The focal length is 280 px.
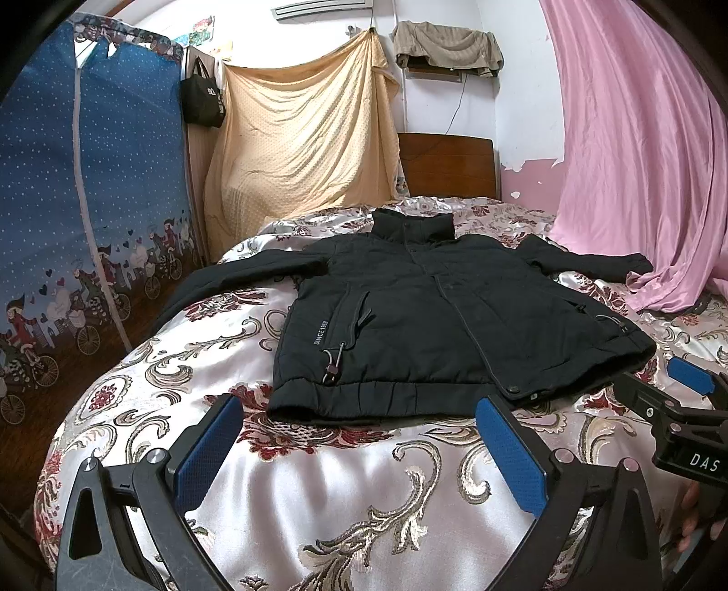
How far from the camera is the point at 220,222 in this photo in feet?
4.48

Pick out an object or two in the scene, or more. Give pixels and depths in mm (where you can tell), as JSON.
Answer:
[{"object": "shiny floral bedspread", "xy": [318, 490], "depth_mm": 130}, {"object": "wooden headboard", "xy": [446, 164], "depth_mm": 1709}, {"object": "black padded jacket", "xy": [436, 318], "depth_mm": 350}, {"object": "blue fabric wardrobe", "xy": [91, 227]}, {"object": "pink curtain", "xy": [637, 181]}]

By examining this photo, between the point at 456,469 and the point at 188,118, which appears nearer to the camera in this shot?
the point at 456,469

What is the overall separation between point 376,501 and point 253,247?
2.465 ft

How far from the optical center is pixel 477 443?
161mm

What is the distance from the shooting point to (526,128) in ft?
4.10

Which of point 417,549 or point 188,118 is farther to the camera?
point 188,118

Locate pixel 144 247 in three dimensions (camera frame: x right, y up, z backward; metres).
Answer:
(-0.808, 0.259, -0.802)

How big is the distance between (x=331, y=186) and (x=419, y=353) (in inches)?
52.60

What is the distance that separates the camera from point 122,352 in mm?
700

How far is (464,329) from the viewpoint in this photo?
33.9 centimetres

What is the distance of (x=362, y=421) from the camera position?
0.23 meters

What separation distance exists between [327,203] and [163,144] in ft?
2.91

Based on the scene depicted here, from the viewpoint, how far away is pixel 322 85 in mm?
1375

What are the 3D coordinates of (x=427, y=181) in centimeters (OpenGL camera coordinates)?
(47.3, 94.9, -175.9)

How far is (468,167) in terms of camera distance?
1.71 metres

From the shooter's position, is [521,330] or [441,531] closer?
[441,531]

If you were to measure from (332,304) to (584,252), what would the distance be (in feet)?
2.83
